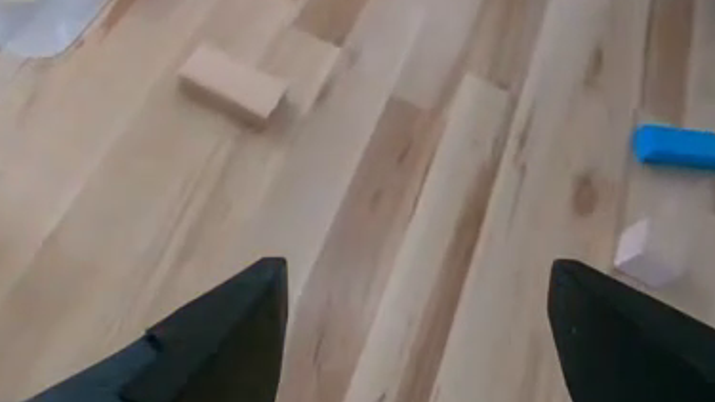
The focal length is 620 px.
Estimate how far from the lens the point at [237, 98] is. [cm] Its depth is about 37.7 centimeters.
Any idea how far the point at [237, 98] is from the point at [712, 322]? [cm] Just about 34.5 centimeters.
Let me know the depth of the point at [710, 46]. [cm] Depth: 52.8 centimeters.
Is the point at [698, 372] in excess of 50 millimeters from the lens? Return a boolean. true
